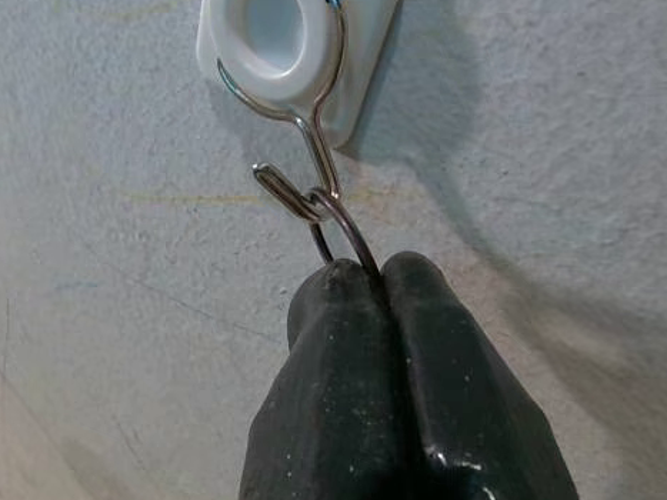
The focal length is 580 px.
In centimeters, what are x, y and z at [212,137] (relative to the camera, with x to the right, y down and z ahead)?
(-3.1, -2.9, 14.9)

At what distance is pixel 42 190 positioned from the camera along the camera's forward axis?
207 millimetres

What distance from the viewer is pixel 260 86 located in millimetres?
120

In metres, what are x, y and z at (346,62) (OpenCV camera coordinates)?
(0.002, -0.037, 0.113)

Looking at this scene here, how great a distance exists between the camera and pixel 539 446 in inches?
2.43

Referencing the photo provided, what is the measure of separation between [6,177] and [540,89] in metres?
0.197

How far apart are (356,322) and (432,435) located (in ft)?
0.066

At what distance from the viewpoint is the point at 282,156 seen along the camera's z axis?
13.8cm

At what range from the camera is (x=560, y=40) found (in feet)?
0.309

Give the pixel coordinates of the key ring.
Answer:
[349, 229]

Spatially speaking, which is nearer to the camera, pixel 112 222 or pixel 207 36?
pixel 207 36

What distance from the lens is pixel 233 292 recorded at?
172 millimetres

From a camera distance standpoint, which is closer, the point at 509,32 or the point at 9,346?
the point at 509,32

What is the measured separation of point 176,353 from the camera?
0.206 metres

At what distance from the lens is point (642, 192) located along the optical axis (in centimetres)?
9.7

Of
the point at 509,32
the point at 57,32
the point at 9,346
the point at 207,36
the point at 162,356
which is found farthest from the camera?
the point at 9,346

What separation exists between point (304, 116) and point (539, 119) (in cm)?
4.7

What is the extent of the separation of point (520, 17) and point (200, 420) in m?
0.179

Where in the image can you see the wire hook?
(322, 162)
